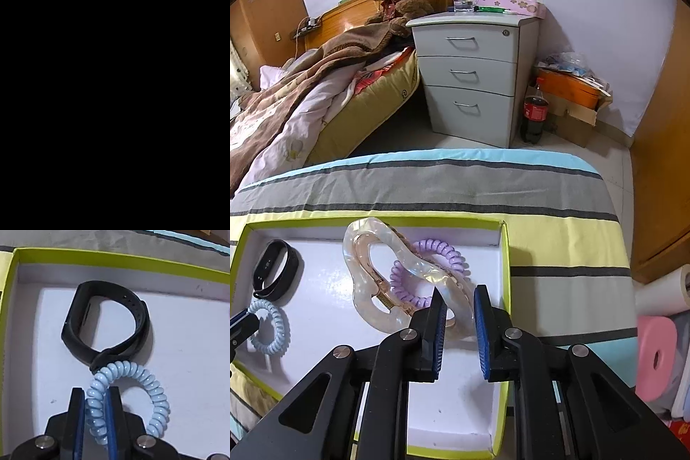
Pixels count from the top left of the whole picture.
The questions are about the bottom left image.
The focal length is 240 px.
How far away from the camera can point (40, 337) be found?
14.8cm

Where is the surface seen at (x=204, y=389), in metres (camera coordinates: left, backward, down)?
(-0.066, -0.167, 0.033)

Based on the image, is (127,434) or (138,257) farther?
(138,257)

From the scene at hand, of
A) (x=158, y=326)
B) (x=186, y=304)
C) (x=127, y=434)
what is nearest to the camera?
(x=127, y=434)

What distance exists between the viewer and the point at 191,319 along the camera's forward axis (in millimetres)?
197

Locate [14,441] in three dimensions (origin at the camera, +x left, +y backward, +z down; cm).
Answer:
(5.2, -11.2, 5.2)

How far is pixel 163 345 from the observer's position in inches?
6.86

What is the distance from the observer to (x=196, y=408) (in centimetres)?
15.8

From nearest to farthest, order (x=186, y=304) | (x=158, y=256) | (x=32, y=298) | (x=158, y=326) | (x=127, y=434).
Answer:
1. (x=127, y=434)
2. (x=32, y=298)
3. (x=158, y=326)
4. (x=186, y=304)
5. (x=158, y=256)

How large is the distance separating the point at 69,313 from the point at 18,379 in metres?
0.050

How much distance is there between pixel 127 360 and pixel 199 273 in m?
0.105

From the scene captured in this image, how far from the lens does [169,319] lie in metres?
0.189

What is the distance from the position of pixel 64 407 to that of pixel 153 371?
6.4cm

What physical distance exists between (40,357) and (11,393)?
29 mm

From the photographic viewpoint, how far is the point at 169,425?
0.478 feet

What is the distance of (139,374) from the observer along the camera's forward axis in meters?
0.145

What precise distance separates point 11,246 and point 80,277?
0.072 metres

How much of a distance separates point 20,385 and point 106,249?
0.480 feet

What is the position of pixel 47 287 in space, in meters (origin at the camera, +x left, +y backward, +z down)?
(0.049, -0.167, -0.042)

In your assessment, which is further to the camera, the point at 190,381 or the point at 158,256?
the point at 158,256

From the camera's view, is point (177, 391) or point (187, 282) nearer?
point (177, 391)

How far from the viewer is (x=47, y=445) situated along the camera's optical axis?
0.074 m

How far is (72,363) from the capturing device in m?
0.146
